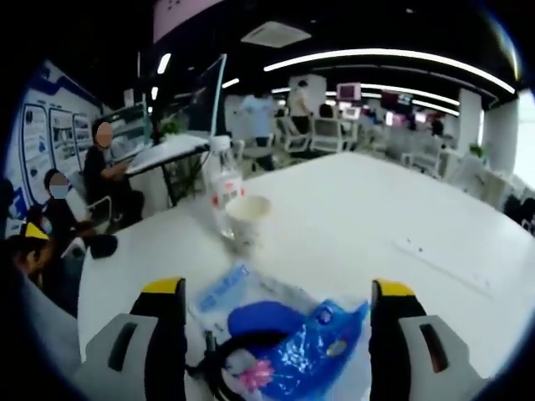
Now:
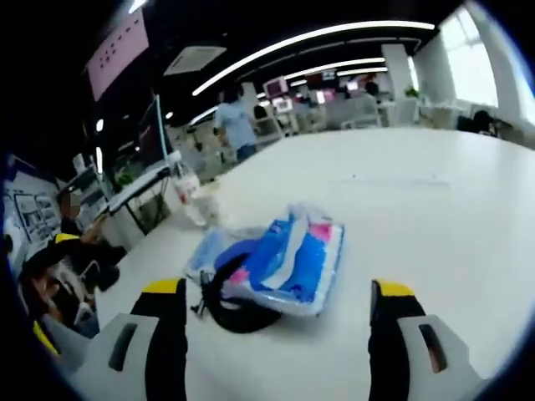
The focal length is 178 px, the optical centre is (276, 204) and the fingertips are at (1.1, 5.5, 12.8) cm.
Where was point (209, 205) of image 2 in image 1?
[245, 232]
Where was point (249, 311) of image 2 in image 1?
out of view
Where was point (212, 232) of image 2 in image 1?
[239, 267]
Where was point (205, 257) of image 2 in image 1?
[219, 299]
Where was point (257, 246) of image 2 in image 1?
[293, 329]
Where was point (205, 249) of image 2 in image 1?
[222, 287]
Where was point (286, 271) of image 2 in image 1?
out of view
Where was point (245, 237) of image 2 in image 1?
[279, 298]
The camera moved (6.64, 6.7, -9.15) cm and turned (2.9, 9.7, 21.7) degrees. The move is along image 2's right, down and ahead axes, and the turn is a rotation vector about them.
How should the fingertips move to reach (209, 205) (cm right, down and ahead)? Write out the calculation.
In image 1: (245, 232)
Lens distortion: small
With the camera's turn undone = (245, 232) rotated by (-2.9, -9.7, -21.7) degrees = (228, 258)
Shift in y = 258 − 205 = 53 px
Pixels from centre = 258 − 204 = 54 px
Depth = (focal length × move down − pixels from centre × move ahead) ÷ shift = (178 × 6.7 − 54 × (-9.15)) ÷ 53 = (1192.6 − (-494.1)) ÷ 53 = 1686.7 ÷ 53 = 31.8 cm
Right of the camera ≈ -12.5 cm
Down from the camera ≈ 0.3 cm
Offset = (right, down, depth) − fingertips = (-12.5, 0.3, 31.8) − (1.1, 5.5, 12.8) = (-13.6, -5.2, 19.0) cm
If I closed now, would that point be between the fingertips? no
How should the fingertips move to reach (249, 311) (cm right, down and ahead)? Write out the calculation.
In image 1: out of view, so can't triangulate
Depth by eye ≈ 16.3 cm
Right of the camera ≈ -2.9 cm
Down from the camera ≈ 11.4 cm
Offset = (right, down, depth) − fingertips = (-2.9, 11.4, 16.3) − (1.1, 5.5, 12.8) = (-4.0, 5.9, 3.5) cm
If I closed now, would that point be between the fingertips? no
